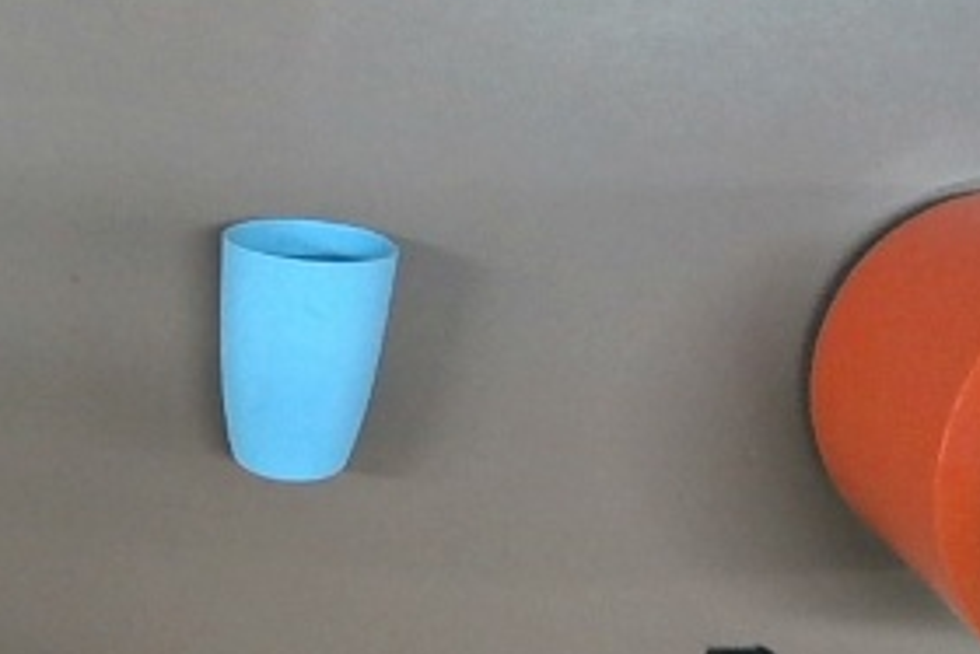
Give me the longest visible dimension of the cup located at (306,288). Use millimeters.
About 119 mm

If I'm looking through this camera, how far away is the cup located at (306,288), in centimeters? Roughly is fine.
About 58 cm

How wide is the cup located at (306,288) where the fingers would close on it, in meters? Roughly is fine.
About 0.07 m

